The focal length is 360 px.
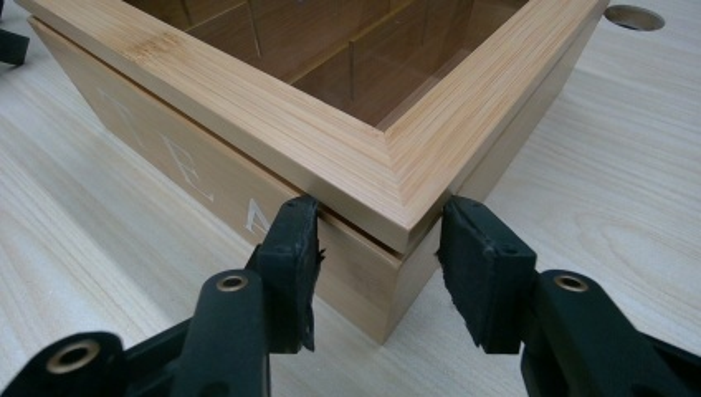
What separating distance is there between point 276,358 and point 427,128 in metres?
0.116

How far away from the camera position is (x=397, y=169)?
0.086m

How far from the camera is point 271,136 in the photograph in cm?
9.0

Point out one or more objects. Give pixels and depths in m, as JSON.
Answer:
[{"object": "box", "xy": [250, 108], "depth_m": 0.096}]

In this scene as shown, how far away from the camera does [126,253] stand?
0.183 m

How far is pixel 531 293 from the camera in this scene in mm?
70

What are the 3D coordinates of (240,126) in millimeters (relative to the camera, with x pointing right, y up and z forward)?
(-28, 18, 92)

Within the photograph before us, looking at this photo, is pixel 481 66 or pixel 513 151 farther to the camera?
pixel 513 151

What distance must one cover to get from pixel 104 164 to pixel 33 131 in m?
0.068

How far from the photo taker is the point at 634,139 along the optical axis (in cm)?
23.0

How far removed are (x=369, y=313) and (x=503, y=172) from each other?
4.99 inches

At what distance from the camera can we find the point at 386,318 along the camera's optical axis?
11.6 cm

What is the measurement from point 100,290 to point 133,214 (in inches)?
1.75

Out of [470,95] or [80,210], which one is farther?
[80,210]

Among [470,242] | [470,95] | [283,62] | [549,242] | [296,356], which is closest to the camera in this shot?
[470,242]

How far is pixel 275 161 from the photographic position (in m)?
0.092

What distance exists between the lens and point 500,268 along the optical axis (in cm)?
6.9

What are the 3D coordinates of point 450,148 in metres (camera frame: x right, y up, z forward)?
(0.025, 0.013, 0.091)
